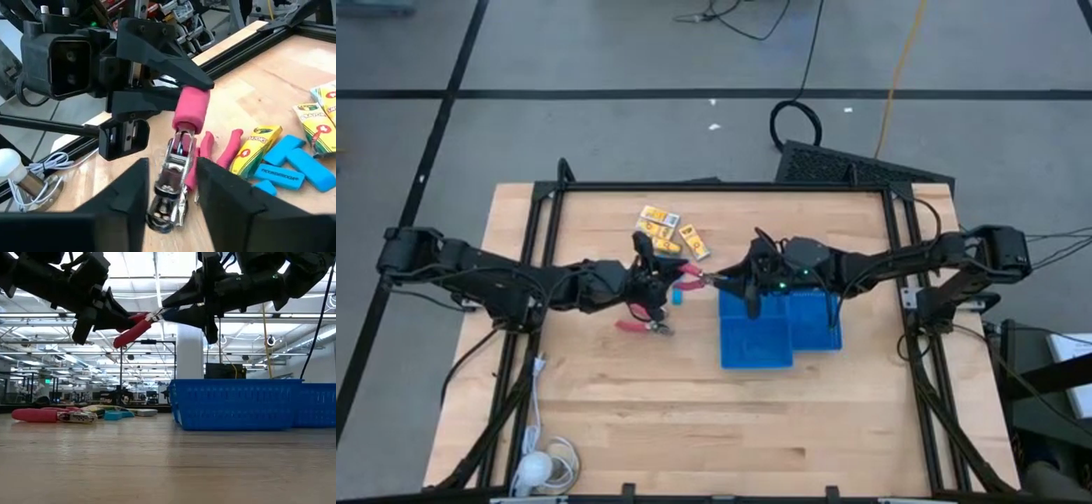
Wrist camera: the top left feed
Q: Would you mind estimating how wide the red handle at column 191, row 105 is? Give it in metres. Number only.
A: 0.019
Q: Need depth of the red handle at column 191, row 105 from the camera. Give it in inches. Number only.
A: 5.6
